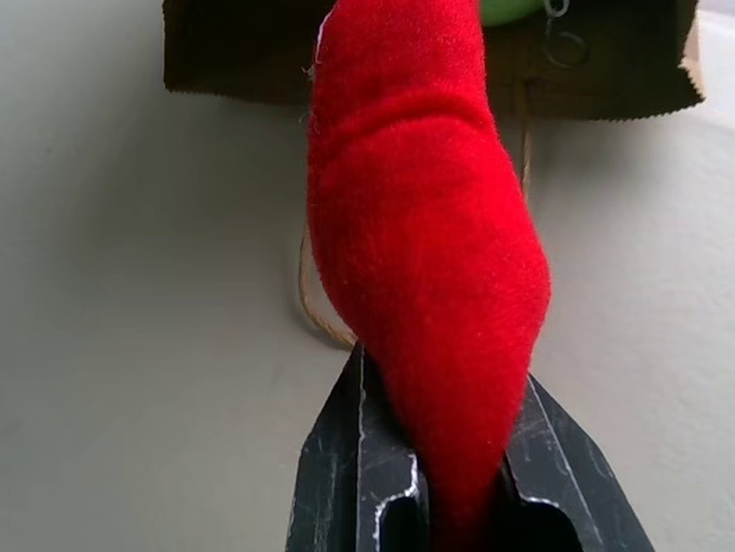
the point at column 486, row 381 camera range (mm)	61
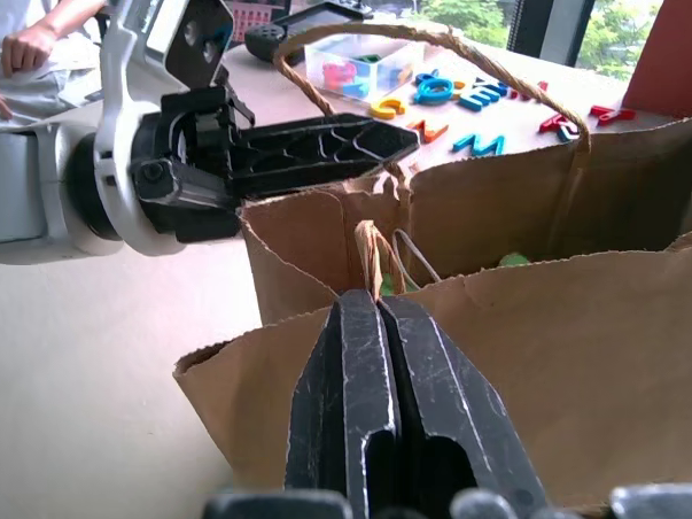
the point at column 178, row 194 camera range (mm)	156
